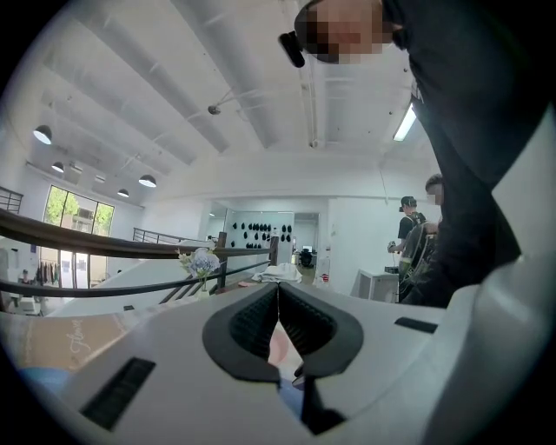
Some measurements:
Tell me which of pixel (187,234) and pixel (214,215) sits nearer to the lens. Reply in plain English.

The nearer one is pixel (187,234).

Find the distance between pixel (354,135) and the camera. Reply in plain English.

Estimated at 2.38 metres.

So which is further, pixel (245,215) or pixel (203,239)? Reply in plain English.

Pixel (245,215) is the farther one.

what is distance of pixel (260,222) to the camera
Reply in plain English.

About 4.90 metres from the camera.

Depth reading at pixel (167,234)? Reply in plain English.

Maybe 3.79 metres.

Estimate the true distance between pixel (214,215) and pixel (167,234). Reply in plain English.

About 1.93 metres.

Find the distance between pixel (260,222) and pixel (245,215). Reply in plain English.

They're about 0.69 metres apart.

